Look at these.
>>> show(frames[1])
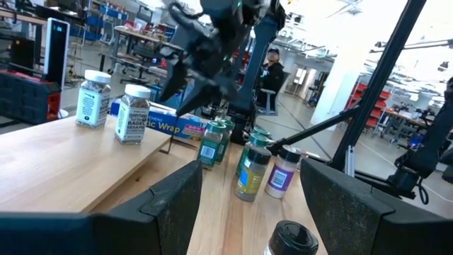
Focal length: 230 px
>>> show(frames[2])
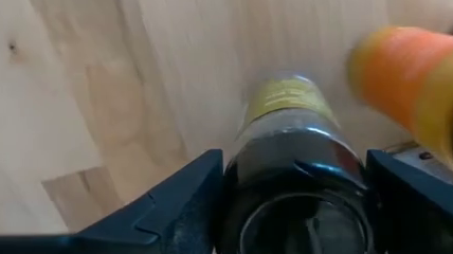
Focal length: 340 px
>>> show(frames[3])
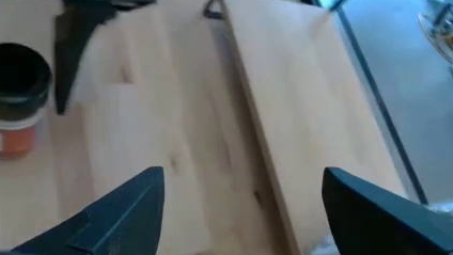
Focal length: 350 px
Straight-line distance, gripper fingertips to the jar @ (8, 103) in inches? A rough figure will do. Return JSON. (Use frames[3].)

{"answer_in": 7}

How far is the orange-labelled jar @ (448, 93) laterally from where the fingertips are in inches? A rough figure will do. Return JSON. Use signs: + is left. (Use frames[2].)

{"left_in": -2}

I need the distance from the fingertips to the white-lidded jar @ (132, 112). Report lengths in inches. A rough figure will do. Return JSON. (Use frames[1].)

{"answer_in": 15}

